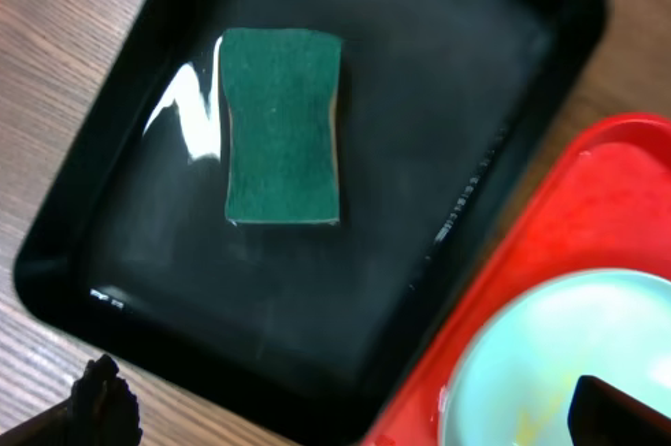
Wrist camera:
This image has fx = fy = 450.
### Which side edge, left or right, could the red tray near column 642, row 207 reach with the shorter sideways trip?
right

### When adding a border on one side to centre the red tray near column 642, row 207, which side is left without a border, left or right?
left

